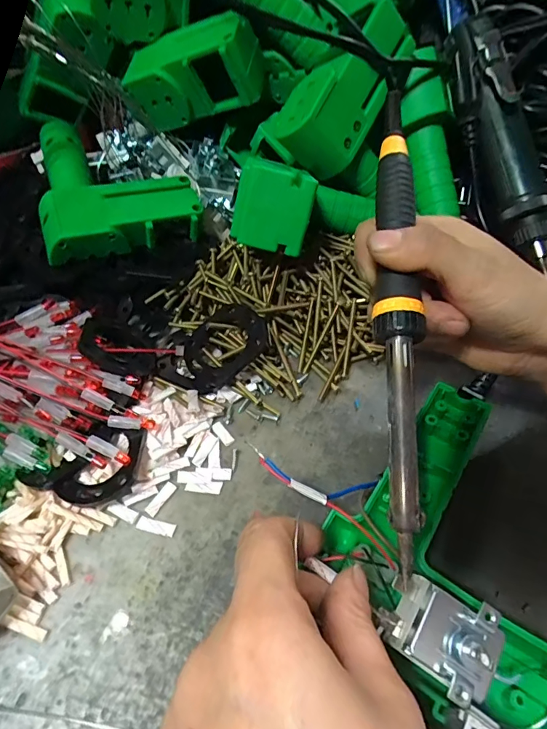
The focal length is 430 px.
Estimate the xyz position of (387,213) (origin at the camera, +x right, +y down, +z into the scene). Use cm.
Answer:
(5.8, -7.7, 21.7)

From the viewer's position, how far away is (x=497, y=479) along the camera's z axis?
253mm

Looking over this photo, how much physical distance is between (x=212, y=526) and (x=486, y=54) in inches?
16.32

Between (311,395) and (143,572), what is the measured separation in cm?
14.7

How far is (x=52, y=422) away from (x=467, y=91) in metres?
0.403

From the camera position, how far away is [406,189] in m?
0.216

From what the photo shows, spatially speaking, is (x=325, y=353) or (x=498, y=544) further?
(x=325, y=353)

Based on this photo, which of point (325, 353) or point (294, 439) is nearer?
point (294, 439)

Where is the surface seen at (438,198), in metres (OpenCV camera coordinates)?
(0.140, -0.141, 0.363)

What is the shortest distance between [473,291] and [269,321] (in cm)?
15.0

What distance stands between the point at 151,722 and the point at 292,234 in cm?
26.7

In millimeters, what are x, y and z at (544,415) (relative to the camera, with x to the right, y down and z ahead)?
(179, 33, 282)

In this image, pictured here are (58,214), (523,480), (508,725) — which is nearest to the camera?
(508,725)

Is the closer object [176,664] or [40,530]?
[176,664]

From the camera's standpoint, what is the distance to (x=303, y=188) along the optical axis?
27.0cm

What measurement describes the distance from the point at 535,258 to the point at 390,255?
243 mm

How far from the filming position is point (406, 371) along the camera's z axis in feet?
0.634

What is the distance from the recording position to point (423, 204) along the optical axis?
1.210 feet

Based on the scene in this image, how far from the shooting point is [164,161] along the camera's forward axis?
1.320 feet

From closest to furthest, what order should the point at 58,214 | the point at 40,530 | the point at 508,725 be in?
the point at 508,725 → the point at 40,530 → the point at 58,214

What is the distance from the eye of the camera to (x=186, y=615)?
0.209 metres

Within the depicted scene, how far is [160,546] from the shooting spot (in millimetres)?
231

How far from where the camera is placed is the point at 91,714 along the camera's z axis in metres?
0.185
